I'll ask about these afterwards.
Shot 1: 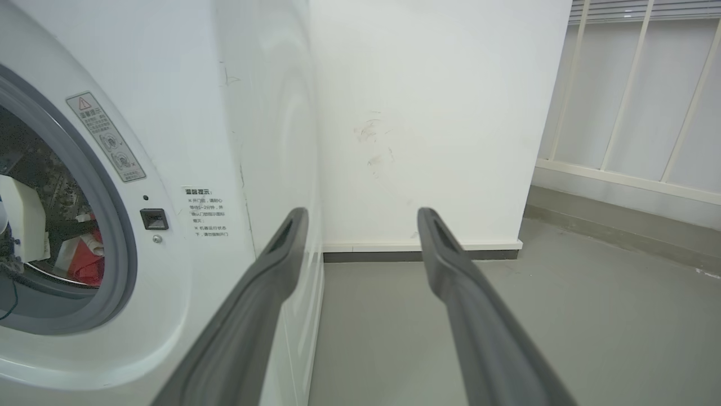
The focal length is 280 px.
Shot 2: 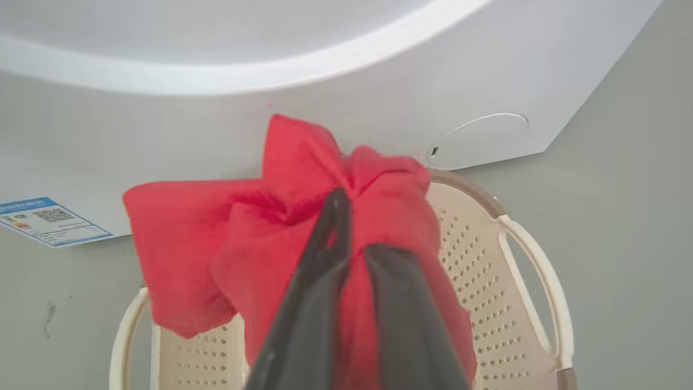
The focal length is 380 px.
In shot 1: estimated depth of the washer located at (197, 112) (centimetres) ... 21
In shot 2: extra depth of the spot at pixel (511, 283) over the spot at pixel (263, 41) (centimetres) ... 5
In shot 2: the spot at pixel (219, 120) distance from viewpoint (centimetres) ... 30
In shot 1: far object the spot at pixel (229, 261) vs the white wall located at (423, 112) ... white wall located at (423, 112)
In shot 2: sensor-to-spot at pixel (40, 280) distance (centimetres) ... 46
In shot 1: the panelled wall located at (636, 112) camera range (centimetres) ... 111
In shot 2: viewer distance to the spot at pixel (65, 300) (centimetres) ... 46
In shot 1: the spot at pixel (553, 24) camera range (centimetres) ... 71
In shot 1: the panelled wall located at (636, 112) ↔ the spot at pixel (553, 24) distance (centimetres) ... 77
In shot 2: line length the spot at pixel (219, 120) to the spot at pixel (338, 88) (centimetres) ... 10
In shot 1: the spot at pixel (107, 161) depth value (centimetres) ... 24
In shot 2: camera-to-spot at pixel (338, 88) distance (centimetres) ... 29
